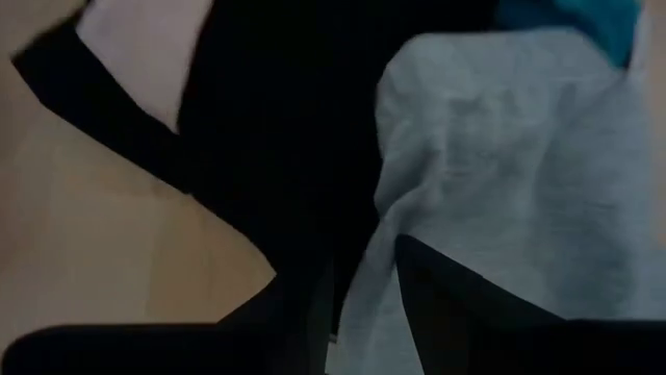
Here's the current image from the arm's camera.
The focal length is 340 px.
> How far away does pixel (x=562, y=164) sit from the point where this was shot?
Roughly 5.7 inches
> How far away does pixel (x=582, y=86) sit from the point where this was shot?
Roughly 5.7 inches
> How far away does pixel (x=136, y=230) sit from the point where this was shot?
Roughly 5.1 inches
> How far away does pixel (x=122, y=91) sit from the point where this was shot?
Roughly 5.3 inches
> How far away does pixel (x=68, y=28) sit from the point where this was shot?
Roughly 5.2 inches
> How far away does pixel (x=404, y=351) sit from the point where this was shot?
Roughly 5.2 inches
